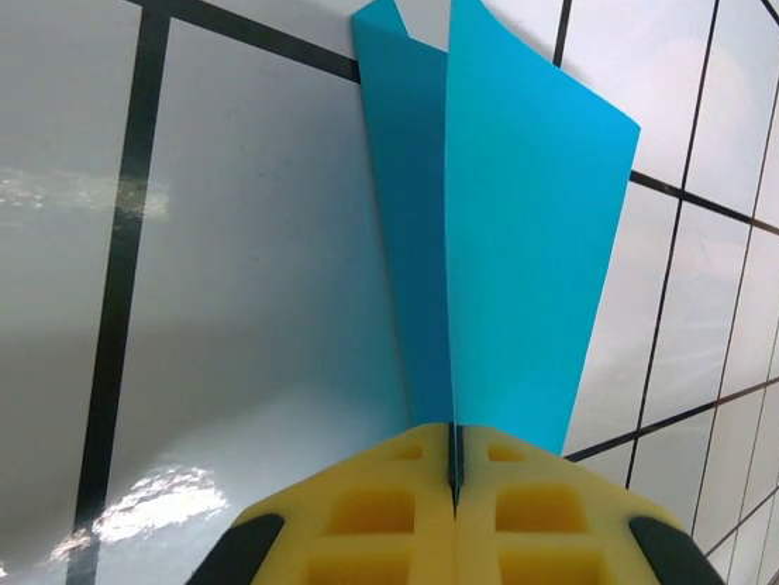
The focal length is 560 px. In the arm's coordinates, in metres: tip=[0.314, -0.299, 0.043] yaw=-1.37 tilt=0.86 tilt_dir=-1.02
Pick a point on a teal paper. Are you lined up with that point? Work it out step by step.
Teal paper: pixel (540, 151)
Where the gripper would land if lowered straight down: (338, 392)
Gap right in the image ≈ 0.059 m
Gap up in the image ≈ 0.048 m
Image right, in the arm's axes = (cos(yaw), sin(yaw)) = (cos(-1.37), sin(-1.37)) = (0.199, -0.980)
Image up, in the arm's axes = (-sin(yaw), cos(yaw)) = (0.980, 0.199)
Move = gap right × image right + gap up × image up = 0.059 × (0.199, -0.980) + 0.048 × (0.980, 0.199) = (0.059, -0.048) m
Goal = tip + move = (0.314, -0.299) + (0.059, -0.048) = (0.373, -0.347) m
Distance to move = √(0.059² + (-0.048)²) = 0.076 m
Lined up (within 0.02 m)? 0.076 ≥ 0.02, so no
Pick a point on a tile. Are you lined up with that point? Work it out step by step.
Tile: pixel (71, 35)
Where the gripper would land if lowered straight down: (338, 392)
Gap right in the image ≈ -0.041 m
Gap up in the image ≈ 0.066 m
Image right, in the arm's axes = (cos(yaw), sin(yaw)) = (cos(-1.37), sin(-1.37)) = (0.199, -0.980)
Image up, in the arm's axes = (-sin(yaw), cos(yaw)) = (0.980, 0.199)
Move = gap right × image right + gap up × image up = -0.041 × (0.199, -0.980) + 0.066 × (0.980, 0.199) = (0.057, 0.053) m
Goal = tip + move = (0.314, -0.299) + (0.057, 0.053) = (0.371, -0.246) m
Distance to move = √(0.057² + 0.053²) = 0.078 m
Lined up (within 0.02 m)? 0.078 ≥ 0.02, so no
